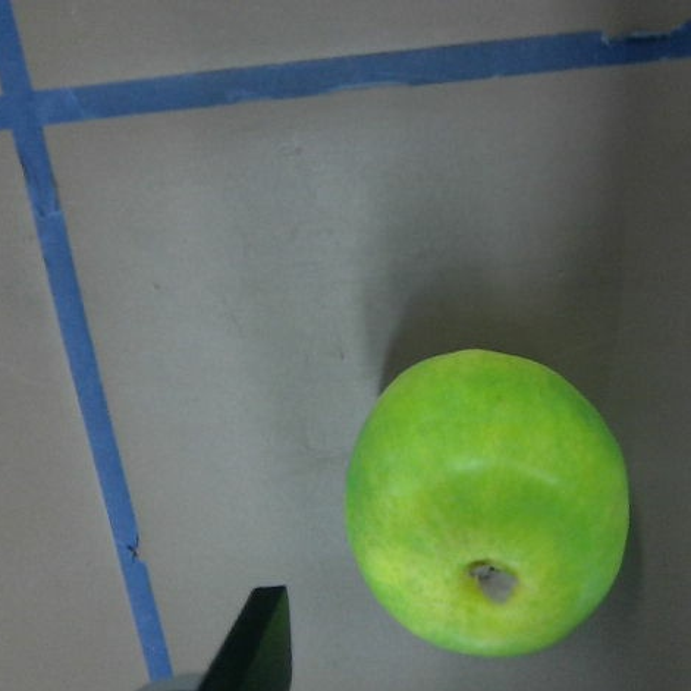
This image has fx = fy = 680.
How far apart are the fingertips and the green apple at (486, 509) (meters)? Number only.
0.021
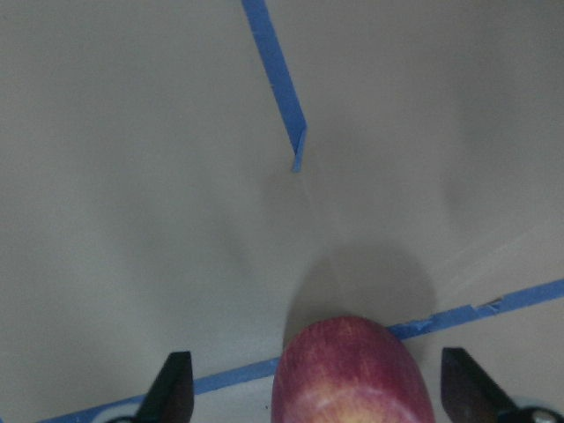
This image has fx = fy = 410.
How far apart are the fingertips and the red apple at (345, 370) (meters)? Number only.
0.019
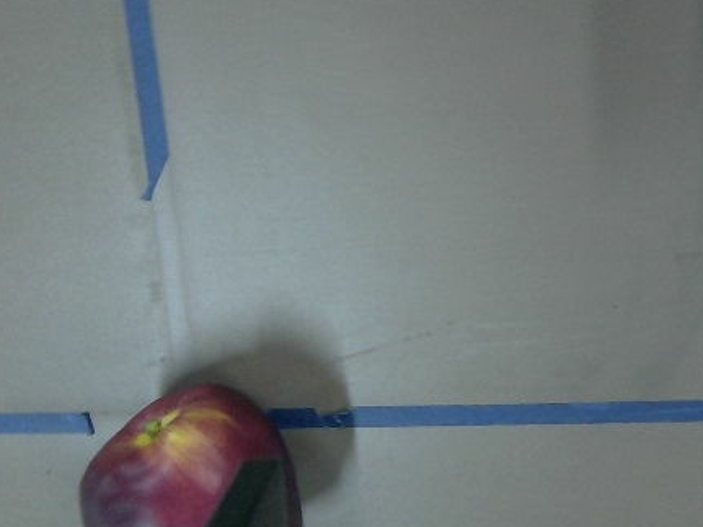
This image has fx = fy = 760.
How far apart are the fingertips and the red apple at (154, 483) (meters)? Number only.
0.173
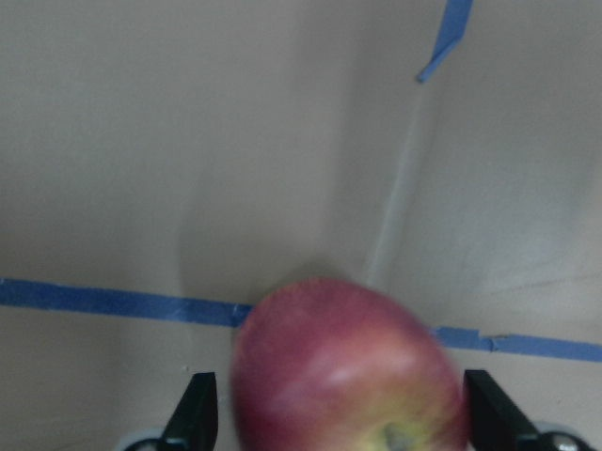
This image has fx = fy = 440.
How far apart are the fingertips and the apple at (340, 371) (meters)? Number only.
0.042
